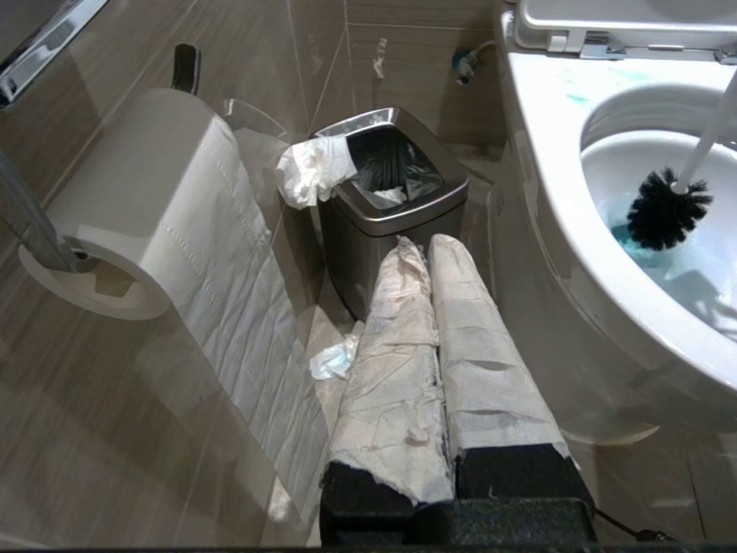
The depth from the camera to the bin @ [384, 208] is 66.6 cm.
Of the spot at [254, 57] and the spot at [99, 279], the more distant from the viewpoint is the spot at [254, 57].
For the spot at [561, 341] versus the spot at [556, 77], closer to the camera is the spot at [561, 341].
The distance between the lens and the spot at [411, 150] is 76.2 cm.
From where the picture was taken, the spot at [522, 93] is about 59.6 cm away.
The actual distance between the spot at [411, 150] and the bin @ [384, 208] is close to 14.7 cm.
